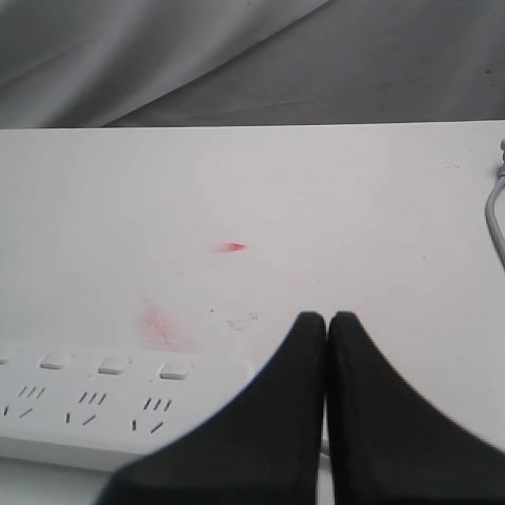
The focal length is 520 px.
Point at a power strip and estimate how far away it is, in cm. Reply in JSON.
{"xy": [95, 409], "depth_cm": 30.4}
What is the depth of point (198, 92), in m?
1.28
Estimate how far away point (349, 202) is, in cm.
51.7
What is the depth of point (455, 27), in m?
1.10
